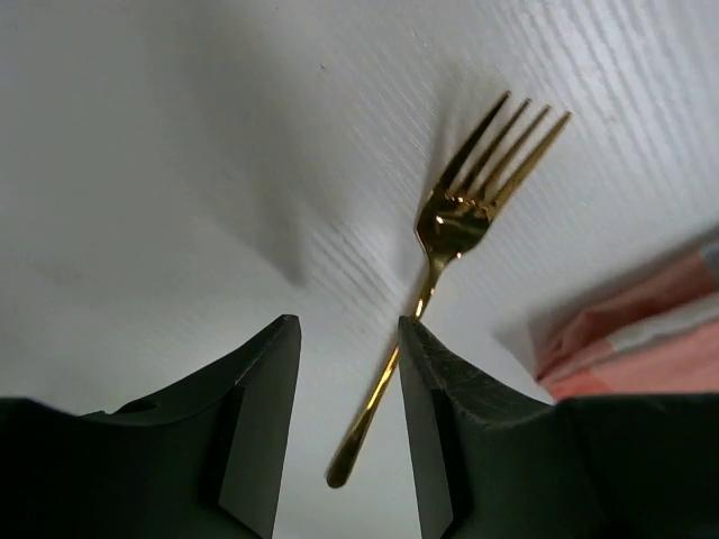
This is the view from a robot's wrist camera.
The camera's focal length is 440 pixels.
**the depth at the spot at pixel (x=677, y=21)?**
4.4 in

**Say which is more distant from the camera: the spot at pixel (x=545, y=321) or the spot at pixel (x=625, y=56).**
the spot at pixel (x=545, y=321)

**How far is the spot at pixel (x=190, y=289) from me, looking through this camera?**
6.4 in

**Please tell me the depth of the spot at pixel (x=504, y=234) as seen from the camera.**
5.8 in

